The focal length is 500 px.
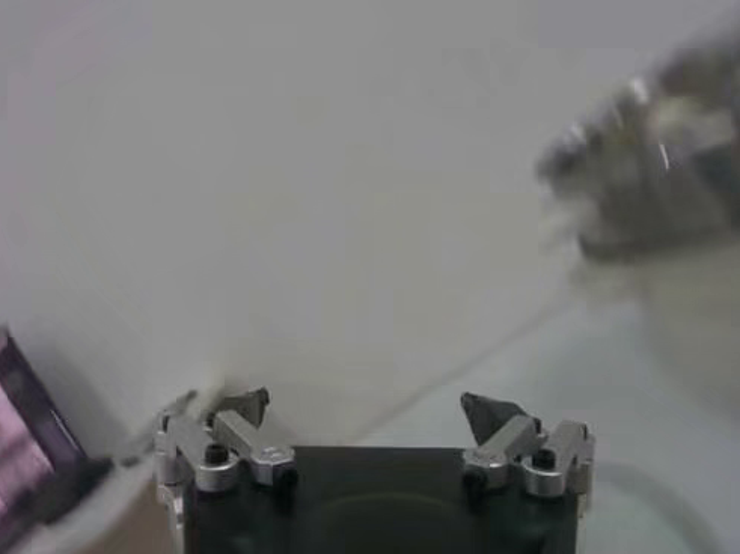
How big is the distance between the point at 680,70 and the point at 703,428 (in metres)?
0.313

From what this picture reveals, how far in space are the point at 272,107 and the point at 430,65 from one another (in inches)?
8.63

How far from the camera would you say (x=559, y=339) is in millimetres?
626

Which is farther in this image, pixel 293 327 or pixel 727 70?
pixel 293 327

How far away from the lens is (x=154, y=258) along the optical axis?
72.6 centimetres

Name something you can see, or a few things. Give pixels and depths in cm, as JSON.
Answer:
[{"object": "blurred steamer", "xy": [684, 137], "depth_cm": 27.7}]

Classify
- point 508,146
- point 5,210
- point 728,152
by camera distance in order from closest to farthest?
point 728,152 → point 508,146 → point 5,210

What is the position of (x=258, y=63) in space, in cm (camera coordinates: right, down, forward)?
(-15.2, -29.0, 66.7)

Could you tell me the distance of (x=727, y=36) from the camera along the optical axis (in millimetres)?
446

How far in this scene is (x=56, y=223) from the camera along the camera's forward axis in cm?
72.8

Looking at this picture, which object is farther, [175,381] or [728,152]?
[175,381]

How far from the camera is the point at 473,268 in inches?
27.53

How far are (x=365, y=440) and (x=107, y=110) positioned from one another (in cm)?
60.9

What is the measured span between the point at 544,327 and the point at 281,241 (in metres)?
0.383

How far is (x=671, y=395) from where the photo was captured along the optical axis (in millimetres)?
432

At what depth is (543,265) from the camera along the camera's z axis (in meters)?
0.693

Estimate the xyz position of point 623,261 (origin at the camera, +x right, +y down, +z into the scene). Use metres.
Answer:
(0.178, -0.011, 0.357)

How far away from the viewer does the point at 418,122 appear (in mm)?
667
